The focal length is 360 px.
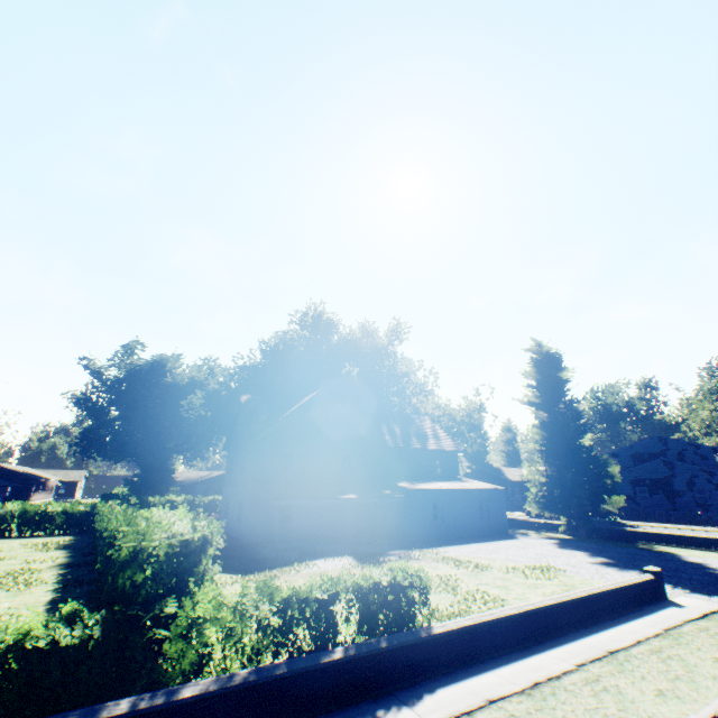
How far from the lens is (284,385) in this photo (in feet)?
142

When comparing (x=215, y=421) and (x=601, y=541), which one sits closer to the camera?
(x=601, y=541)

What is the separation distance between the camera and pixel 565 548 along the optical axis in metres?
22.4

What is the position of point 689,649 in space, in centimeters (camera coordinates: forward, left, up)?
(845, -777, -682)

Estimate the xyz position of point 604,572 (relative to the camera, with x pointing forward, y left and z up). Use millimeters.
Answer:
(16172, -11042, -9627)

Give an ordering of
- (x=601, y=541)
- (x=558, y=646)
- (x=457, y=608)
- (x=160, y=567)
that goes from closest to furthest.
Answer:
(x=160, y=567) < (x=558, y=646) < (x=457, y=608) < (x=601, y=541)

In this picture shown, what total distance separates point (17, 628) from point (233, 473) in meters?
27.2

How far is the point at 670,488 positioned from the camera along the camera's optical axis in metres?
39.7

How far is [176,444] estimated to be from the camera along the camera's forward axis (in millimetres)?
66000

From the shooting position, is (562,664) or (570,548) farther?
(570,548)

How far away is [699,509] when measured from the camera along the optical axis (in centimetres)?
3788

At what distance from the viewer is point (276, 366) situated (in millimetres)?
45781

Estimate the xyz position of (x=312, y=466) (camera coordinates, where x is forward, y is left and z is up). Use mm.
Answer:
(28094, 3643, -8384)

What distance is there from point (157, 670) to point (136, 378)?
219 feet

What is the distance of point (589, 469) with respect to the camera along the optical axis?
26.1 m

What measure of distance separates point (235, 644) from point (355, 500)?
1731 centimetres

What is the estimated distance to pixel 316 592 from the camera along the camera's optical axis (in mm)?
7293

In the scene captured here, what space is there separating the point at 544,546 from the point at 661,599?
11.5 m

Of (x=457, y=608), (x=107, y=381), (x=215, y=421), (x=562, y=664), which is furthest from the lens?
(x=107, y=381)

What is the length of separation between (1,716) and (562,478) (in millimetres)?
30688

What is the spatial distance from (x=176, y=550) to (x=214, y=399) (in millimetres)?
43150

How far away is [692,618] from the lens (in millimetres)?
10359

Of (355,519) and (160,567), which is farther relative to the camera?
(355,519)
